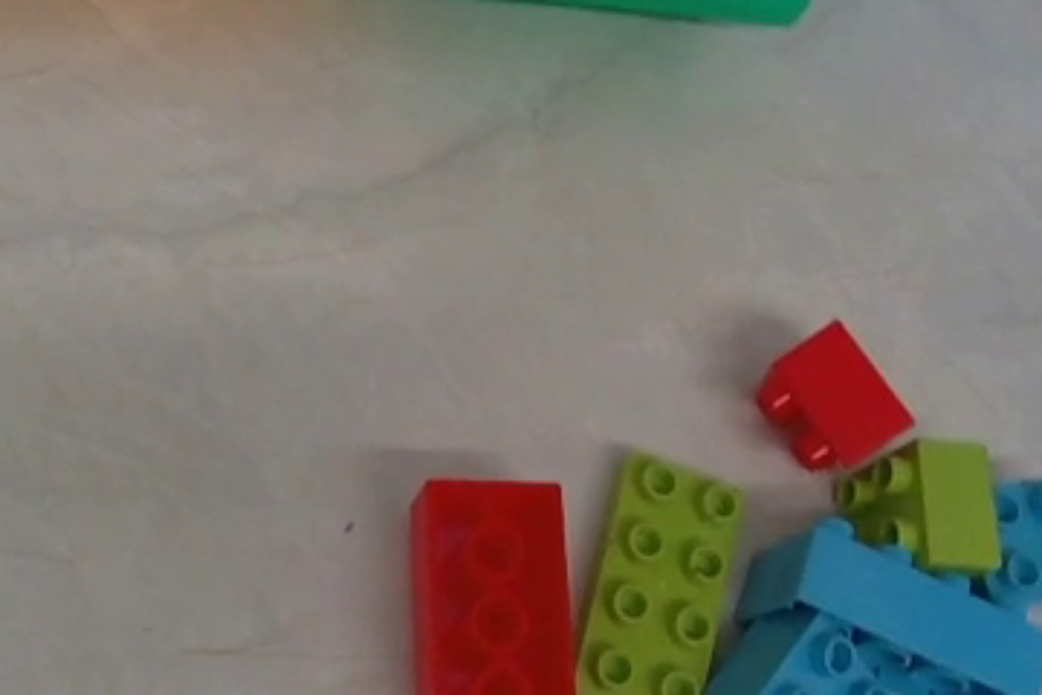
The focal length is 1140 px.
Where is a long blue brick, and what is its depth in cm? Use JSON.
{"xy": [950, 650], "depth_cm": 25.7}
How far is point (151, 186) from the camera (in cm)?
28.7
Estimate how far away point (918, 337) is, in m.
0.321
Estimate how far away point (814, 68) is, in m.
0.342
